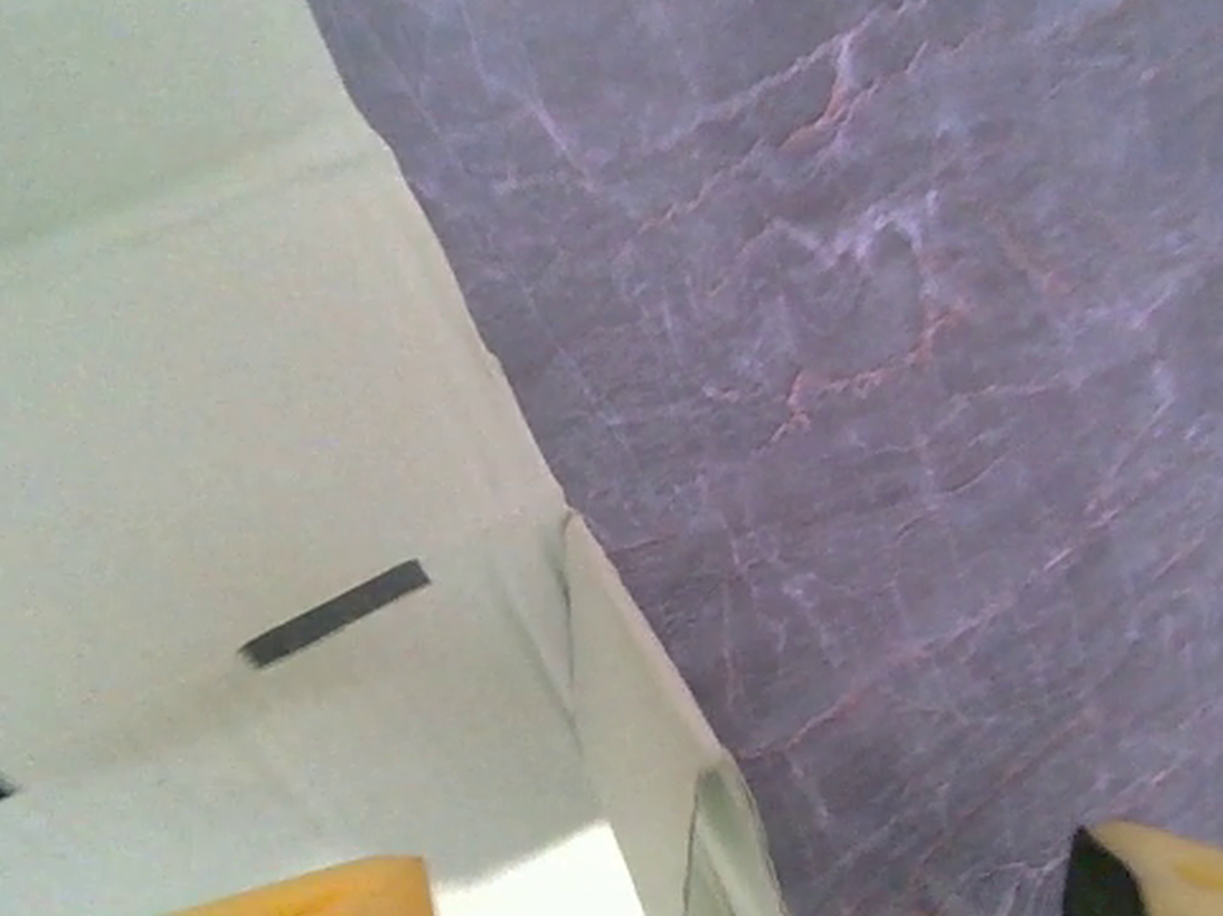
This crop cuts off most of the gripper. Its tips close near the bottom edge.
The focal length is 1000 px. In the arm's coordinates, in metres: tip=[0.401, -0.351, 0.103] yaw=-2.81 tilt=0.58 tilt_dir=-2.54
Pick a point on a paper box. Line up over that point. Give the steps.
Paper box: at (280, 617)
Spot straight below the gripper: (471, 592)
Gap right in the picture ≈ -0.028 m
Gap up in the picture ≈ 0.002 m
Picture right, in the arm's axes = (cos(yaw), sin(yaw)) = (cos(-2.81), sin(-2.81)) = (-0.946, -0.326)
Picture up, in the arm's axes = (-sin(yaw), cos(yaw)) = (0.326, -0.946)
Move = gap right × picture right + gap up × picture up = -0.028 × (-0.946, -0.326) + 0.002 × (0.326, -0.946) = (0.027, 0.007) m
New position = tip + move = (0.401, -0.351) + (0.027, 0.007) = (0.428, -0.344) m
Distance to move = √(0.027² + 0.007²) = 0.028 m
Lined up before the move (within 0.02 m)? 0.028 ≥ 0.02, so no
